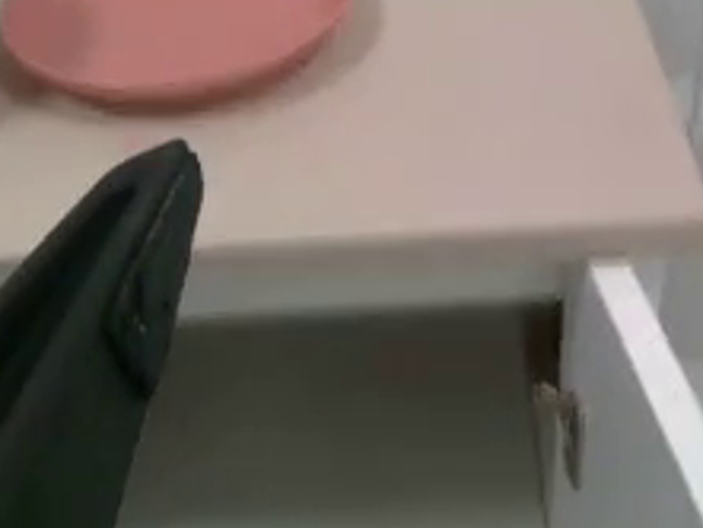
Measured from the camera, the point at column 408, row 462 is 29 inches away.
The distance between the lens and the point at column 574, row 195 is 16 inches.
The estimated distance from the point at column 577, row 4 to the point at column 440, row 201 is 6 inches.
